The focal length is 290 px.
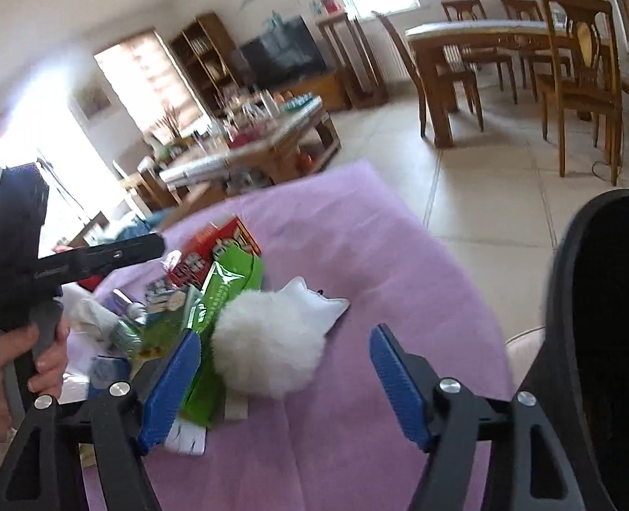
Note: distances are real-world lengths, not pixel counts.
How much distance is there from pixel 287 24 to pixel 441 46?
2360 mm

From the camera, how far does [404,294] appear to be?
19.9 cm

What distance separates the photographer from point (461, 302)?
17.7 cm

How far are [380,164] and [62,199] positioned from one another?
3.577m

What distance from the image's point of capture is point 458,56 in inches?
76.32

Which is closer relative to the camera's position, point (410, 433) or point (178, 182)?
point (410, 433)

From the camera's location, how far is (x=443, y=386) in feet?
0.237

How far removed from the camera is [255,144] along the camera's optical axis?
179.7 centimetres

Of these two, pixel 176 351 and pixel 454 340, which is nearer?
pixel 176 351

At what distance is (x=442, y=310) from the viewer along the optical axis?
0.178 meters

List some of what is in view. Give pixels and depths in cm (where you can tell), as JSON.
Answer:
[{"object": "white fluffy ball", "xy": [269, 347], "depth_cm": 16.7}, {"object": "black bin", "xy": [613, 347]}]

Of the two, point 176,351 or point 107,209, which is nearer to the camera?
point 176,351

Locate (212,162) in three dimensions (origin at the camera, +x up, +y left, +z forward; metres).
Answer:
(0.712, 0.758, 1.996)

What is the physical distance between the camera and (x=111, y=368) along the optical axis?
203 millimetres

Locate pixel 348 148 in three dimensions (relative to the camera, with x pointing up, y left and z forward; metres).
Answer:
(0.893, -0.300, 2.297)

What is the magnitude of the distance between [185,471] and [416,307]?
0.203m

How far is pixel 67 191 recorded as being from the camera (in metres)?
2.529

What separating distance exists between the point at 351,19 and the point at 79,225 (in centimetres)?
403.6
